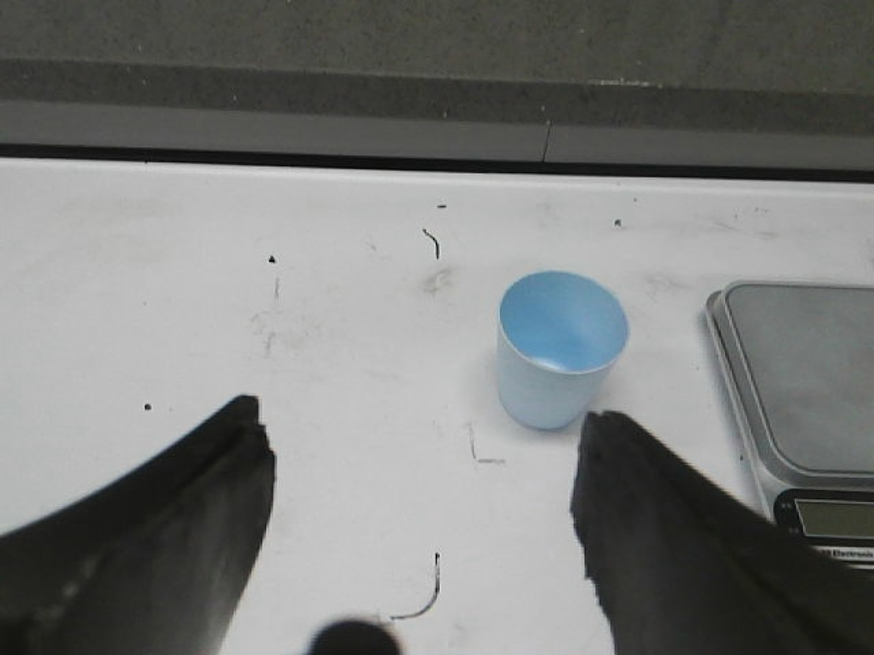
> Could you tell me how far apart the cup @ column 563, row 326 and the scale @ column 794, row 341 really are?
roughly 147 mm
> Width of the cup @ column 563, row 326 please.
roughly 70 mm
> Let me know the depth of the scale @ column 794, row 341.
roughly 431 mm
